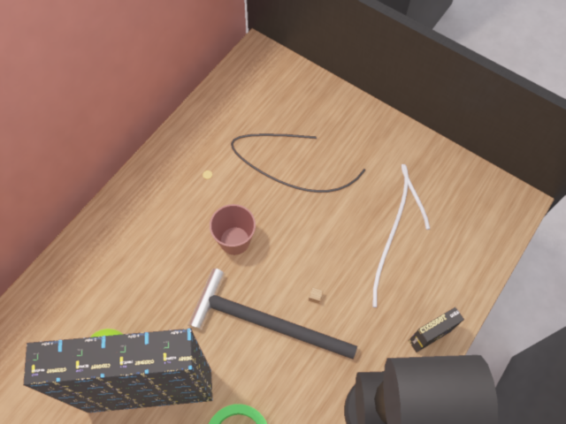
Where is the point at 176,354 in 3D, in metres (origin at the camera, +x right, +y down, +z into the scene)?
(-0.135, 0.181, 0.770)

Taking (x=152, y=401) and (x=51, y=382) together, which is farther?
(x=152, y=401)

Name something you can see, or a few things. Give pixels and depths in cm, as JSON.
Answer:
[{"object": "hammer", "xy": [261, 319], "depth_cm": 106.1}]

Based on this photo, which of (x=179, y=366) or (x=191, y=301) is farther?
(x=191, y=301)

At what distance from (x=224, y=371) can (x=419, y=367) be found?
1.585 ft

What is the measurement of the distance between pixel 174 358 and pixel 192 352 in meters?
0.024

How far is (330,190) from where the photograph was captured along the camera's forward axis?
1.191 m

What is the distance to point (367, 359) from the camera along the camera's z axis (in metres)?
1.060

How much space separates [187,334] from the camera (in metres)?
0.781

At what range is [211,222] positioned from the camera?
1.084m

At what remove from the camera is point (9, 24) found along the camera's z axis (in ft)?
2.678

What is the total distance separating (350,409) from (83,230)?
58.9cm

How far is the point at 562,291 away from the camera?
6.738 feet

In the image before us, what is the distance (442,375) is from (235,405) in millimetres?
462

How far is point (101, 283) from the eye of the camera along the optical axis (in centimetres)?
111.0

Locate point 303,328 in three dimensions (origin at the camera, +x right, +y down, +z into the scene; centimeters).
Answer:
(3.6, 20.2, 105.7)

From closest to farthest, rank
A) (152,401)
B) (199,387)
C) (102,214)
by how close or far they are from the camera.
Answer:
(199,387) → (152,401) → (102,214)

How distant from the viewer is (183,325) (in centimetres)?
108.0
